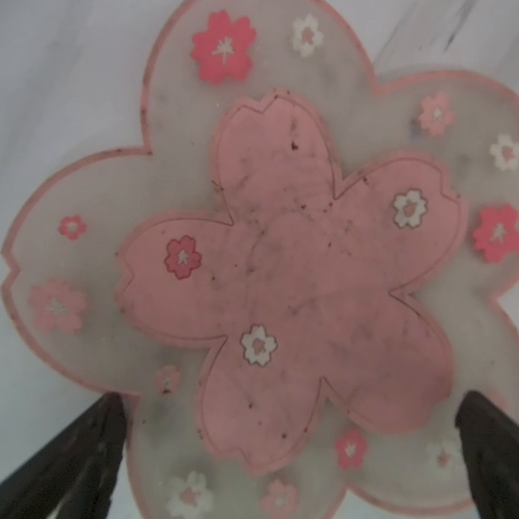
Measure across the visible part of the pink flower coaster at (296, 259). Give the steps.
True size ≈ 14.9 cm
Opposite edges: (136, 497), (467, 72)
Size in the image = sqrt((467 - 136)^2 + (497 - 72)^2) = 539 px
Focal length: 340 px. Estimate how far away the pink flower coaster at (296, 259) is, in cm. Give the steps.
Depth = focal length * true size / size in the image = 340 * 14.9 / 539 = 9.4 cm
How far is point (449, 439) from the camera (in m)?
0.101
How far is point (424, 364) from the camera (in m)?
0.099
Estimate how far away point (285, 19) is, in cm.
9.4
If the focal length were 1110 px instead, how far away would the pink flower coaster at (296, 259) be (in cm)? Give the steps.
Depth = focal length * true size / size in the image = 1110 * 14.9 / 539 = 30.7 cm
